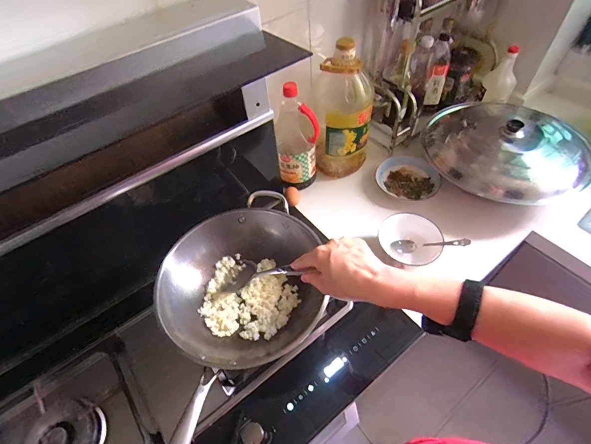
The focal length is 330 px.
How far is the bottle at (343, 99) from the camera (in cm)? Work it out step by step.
Edge pixels: (343, 36), (343, 177)
Real span across the view ≈ 35.7 cm
Span in the image = 177 − 36 = 141 px
Distance from the camera = focal length × real span / span in the image = 330 × 35.7 / 141 = 83.6 cm
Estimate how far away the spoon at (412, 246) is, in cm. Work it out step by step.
Edge pixels: (390, 245), (469, 244)
Real span across the view ≈ 17.8 cm
Span in the image = √((469 − 390)² + (245 − 244)²) = 79 px
Distance from the camera = focal length × real span / span in the image = 330 × 17.8 / 79 = 74.4 cm
